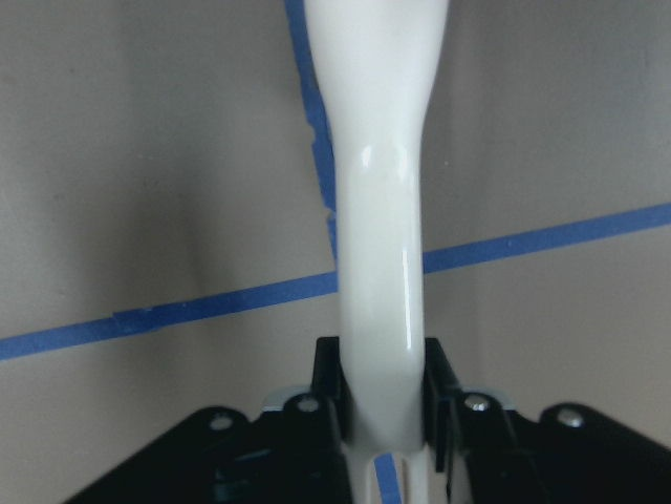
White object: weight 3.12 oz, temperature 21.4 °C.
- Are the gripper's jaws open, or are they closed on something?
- Closed on a white object
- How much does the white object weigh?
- 3.12 oz
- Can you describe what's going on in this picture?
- A black gripper at the bottom of the view is holding a long, smooth white object that narrows in the middle and widens toward the top. Behind it is a plain grey surface crossed by strips of blue tape.
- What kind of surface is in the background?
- A grey surface with blue tape lines
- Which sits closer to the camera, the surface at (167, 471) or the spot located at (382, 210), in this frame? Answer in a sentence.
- Depth-wise, of the surface at (167, 471) and the spot located at (382, 210), the nearer is the surface at (167, 471).
